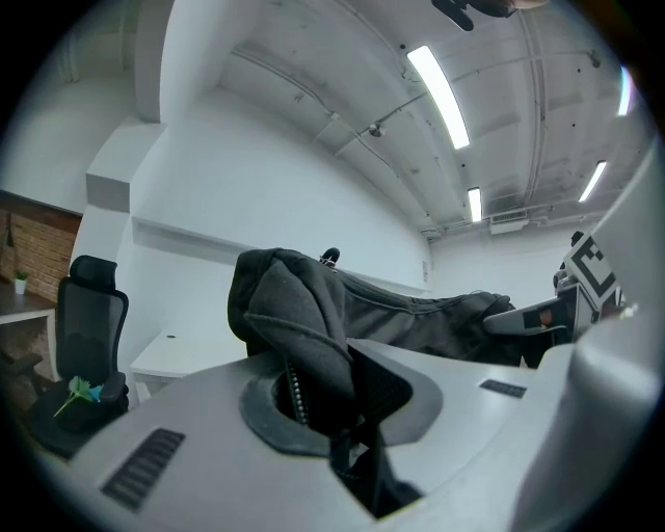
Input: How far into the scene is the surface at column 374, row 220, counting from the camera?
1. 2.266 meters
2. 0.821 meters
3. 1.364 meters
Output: 1.
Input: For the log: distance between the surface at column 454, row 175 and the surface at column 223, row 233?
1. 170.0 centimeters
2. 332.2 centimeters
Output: 2.
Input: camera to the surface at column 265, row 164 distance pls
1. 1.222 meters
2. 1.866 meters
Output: 1.
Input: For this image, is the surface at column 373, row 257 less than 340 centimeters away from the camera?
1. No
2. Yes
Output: 2.
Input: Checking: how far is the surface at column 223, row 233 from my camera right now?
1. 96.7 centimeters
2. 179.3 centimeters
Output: 1.
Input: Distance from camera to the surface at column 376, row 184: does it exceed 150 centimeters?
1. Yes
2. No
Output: 1.
